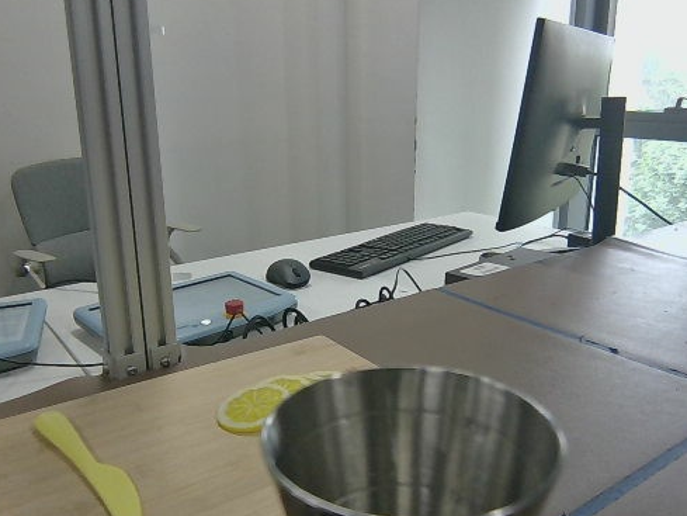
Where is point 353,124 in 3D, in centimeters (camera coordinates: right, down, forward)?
(4.0, -53.7, 265.9)

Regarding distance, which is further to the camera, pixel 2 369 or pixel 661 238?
pixel 661 238

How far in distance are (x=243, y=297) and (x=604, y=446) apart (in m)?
0.690

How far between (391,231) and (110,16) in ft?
3.735

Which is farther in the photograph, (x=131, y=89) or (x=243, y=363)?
(x=243, y=363)

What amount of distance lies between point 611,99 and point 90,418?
3.307ft

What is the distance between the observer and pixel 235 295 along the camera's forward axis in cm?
108.1

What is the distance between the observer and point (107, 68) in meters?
0.541

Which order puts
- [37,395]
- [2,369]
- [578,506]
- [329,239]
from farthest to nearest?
[329,239], [2,369], [37,395], [578,506]

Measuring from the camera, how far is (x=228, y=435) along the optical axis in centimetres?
47.9

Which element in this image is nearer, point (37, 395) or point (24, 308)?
point (37, 395)

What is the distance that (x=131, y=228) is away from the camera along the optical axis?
575 mm

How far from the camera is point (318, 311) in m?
1.081

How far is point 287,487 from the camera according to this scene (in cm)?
18.2

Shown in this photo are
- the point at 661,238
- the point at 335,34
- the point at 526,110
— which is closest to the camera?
the point at 526,110

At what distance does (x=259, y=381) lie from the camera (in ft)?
1.850

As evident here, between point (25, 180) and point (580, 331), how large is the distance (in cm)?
189.2

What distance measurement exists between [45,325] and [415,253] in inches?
28.71

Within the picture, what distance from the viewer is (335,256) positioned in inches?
53.47

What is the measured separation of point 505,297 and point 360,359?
29.5 cm

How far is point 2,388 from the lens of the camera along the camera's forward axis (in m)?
0.817

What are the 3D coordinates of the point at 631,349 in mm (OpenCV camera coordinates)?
(295, 94, 665)

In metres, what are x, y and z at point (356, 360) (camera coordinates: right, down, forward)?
(0.012, 0.096, 0.607)
